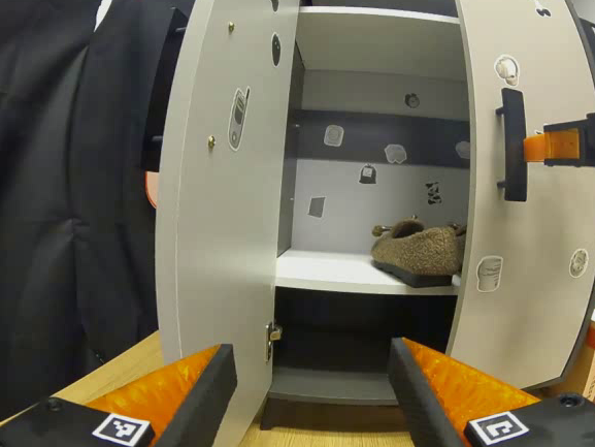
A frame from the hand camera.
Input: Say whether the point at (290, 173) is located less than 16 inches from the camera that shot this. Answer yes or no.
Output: no
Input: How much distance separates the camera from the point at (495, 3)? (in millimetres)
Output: approx. 308 millimetres
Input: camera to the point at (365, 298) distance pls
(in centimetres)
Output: approx. 67.3 centimetres
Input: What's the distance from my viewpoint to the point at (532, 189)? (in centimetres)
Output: approx. 33.7 centimetres
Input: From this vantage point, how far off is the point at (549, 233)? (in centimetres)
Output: approx. 34.2 centimetres
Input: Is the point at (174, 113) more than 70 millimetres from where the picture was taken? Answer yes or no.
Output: yes
